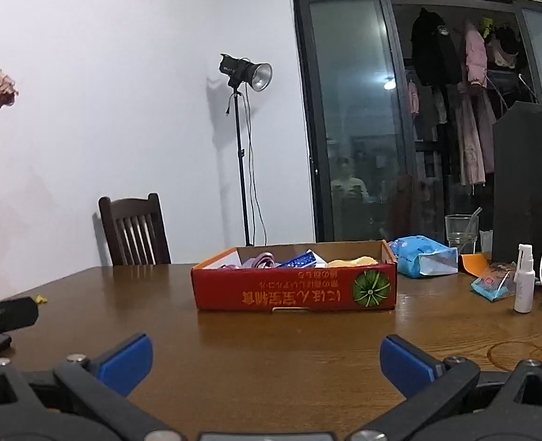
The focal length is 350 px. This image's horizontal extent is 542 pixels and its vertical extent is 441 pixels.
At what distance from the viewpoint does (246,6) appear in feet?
7.016

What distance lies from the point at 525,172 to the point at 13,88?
991mm

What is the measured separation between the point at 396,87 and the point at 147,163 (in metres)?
1.613

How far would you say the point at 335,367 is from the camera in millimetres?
338

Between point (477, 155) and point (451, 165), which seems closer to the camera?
point (477, 155)

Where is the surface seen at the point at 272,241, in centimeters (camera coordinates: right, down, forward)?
(1.2, 13.2, 222.8)

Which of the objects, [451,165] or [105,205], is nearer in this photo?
[105,205]

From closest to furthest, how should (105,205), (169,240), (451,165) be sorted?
(105,205) → (169,240) → (451,165)

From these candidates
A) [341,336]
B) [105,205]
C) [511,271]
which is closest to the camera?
[341,336]

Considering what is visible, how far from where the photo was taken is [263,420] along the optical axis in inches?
10.19

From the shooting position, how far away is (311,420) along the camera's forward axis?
9.88 inches

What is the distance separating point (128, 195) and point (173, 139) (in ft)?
1.689

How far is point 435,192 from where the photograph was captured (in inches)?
137.37

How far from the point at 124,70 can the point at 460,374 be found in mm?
1559

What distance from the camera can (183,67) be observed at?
1838 mm

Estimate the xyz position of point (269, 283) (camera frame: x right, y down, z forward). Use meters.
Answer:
(-0.002, 0.095, 0.525)

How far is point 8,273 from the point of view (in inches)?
29.06

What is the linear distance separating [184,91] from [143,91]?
0.432 meters

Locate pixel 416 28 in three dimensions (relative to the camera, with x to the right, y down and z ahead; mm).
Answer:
(1251, -1702, 2530)

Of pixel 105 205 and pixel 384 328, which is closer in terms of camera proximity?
pixel 384 328

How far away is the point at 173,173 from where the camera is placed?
1719 millimetres

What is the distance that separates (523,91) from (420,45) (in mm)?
1272

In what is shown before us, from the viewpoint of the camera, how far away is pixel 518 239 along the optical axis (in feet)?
1.774
